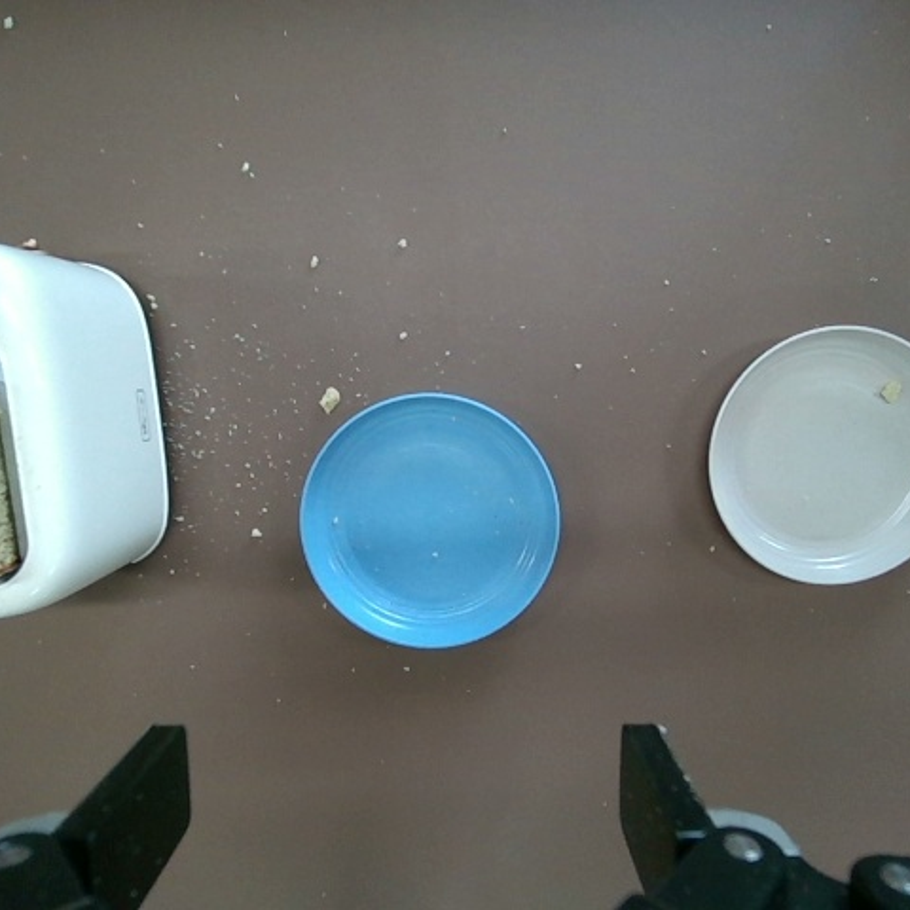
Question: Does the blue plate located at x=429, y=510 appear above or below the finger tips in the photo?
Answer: In the photo, the blue plate located at x=429, y=510 is above the finger tips.

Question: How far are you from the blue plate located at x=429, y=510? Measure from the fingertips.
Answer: The gap from the gripper tips to the blue plate located at x=429, y=510 is around 16.3 inches.

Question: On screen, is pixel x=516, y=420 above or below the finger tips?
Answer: In the camera image, pixel x=516, y=420 is above the finger tips.

